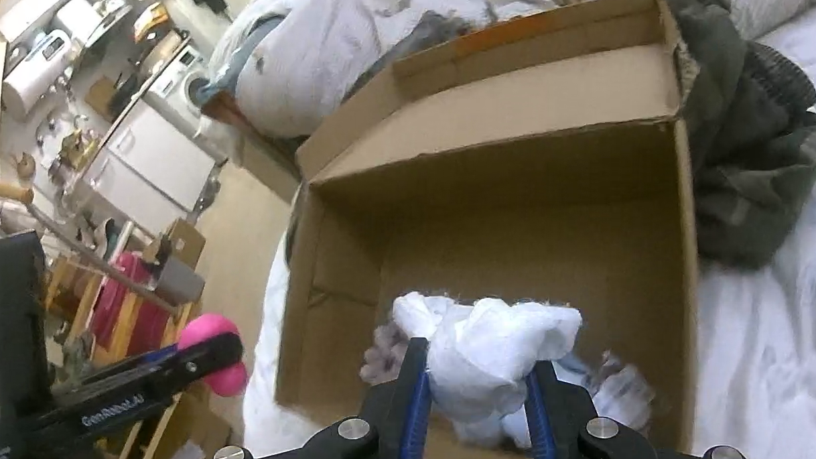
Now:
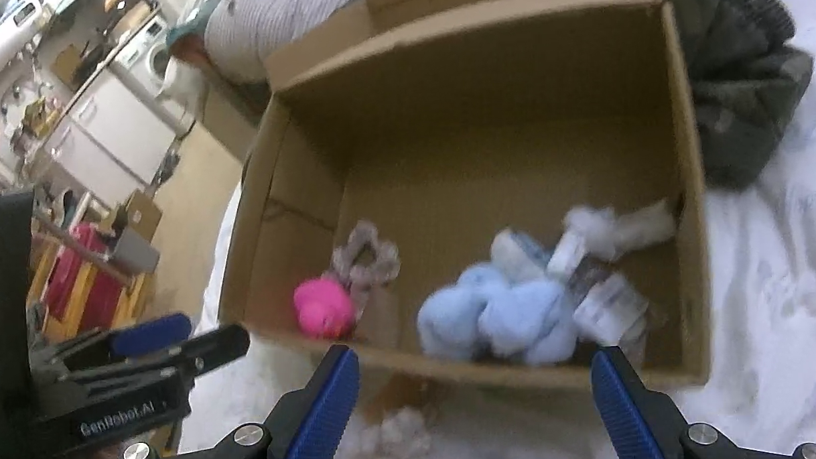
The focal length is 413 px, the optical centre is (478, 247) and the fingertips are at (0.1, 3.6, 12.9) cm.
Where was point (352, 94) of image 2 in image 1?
[383, 188]
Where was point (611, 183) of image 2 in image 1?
[630, 273]
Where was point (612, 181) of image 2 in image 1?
[631, 271]
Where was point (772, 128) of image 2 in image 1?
[788, 211]
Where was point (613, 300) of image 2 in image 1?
[623, 391]
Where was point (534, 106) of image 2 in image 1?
[558, 195]
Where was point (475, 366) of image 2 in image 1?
[499, 456]
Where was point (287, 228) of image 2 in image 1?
[332, 311]
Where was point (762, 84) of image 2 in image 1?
[778, 171]
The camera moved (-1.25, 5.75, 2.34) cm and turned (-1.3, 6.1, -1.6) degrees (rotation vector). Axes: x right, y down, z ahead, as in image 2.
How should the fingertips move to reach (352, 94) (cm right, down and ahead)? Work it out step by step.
Match in image 1: (383, 188)
Lens distortion: too large to triangulate
Depth ≈ 27.9 cm
Right of the camera ≈ -9.3 cm
Down from the camera ≈ -11.3 cm
From the fingertips = (right, down, depth) - fingertips = (-9.3, -11.3, 27.9) - (0.1, 3.6, 12.9) = (-9.4, -14.9, 15.0) cm
Between the fingers? no
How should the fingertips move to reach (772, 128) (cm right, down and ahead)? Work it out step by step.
Match in image 1: (788, 211)
Lens distortion: too large to triangulate
Depth ≈ 22.2 cm
Right of the camera ≈ 20.2 cm
Down from the camera ≈ -8.1 cm
From the fingertips = (right, down, depth) - fingertips = (20.2, -8.1, 22.2) - (0.1, 3.6, 12.9) = (20.1, -11.7, 9.3) cm
Between the fingers? no
